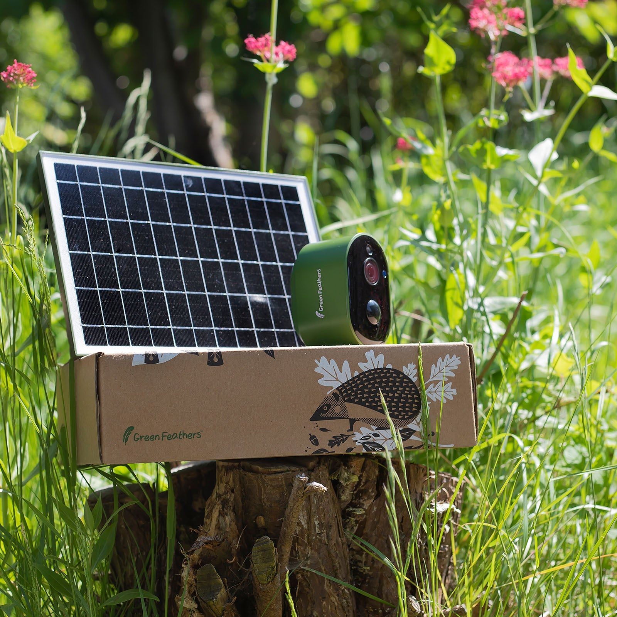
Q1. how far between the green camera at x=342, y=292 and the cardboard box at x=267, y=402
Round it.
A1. 5 inches.

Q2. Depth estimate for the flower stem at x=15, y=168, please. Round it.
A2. 31 inches.

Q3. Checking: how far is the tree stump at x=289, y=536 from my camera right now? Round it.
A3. 29 inches.

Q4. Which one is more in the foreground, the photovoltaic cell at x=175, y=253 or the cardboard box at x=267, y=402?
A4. The cardboard box.

